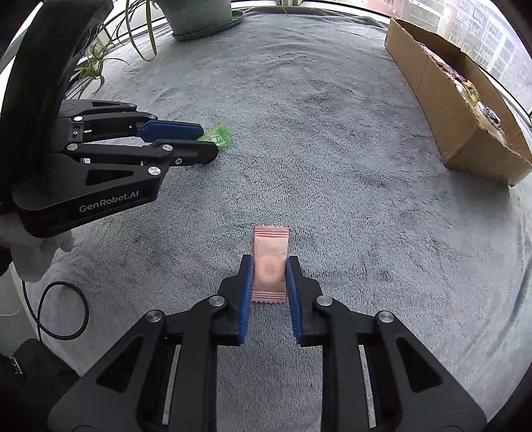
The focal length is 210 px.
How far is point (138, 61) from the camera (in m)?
0.274
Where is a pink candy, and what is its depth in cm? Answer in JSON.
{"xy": [269, 266], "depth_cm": 12.4}
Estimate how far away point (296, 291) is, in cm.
8.7
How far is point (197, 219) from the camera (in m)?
0.144
